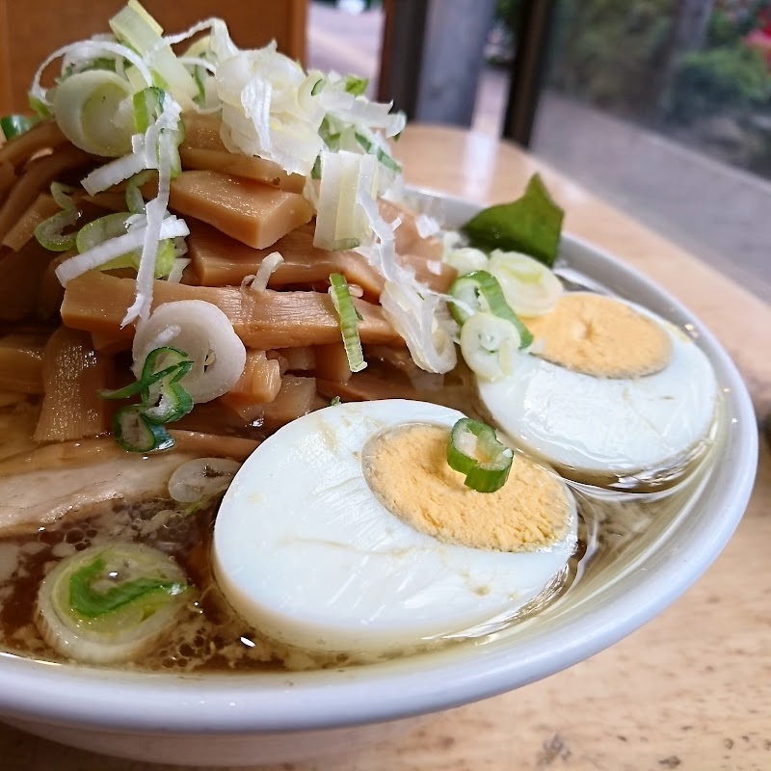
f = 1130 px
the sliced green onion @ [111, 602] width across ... 2cm
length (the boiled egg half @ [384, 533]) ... 5cm
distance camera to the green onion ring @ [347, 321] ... 18cm
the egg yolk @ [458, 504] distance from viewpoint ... 16cm
